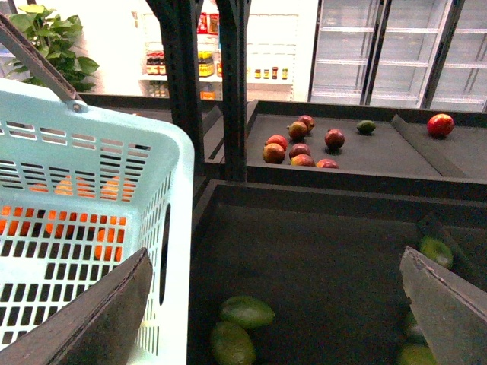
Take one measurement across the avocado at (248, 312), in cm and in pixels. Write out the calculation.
Real size: about 9.2 cm
Endpoints: (223, 303), (271, 321)
Size in pixels = sqrt((271 - 223)^2 + (321 - 303)^2) = 51 px
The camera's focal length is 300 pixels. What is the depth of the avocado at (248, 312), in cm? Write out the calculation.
Distance = focal length * real size / size in pixels = 300 * 9.2 / 51 = 54.1 cm
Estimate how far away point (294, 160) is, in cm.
103.0
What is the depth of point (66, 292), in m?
0.38
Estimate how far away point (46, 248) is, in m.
0.40
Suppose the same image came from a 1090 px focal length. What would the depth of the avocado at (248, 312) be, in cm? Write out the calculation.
Distance = focal length * real size / size in pixels = 1090 * 9.2 / 51 = 196.6 cm
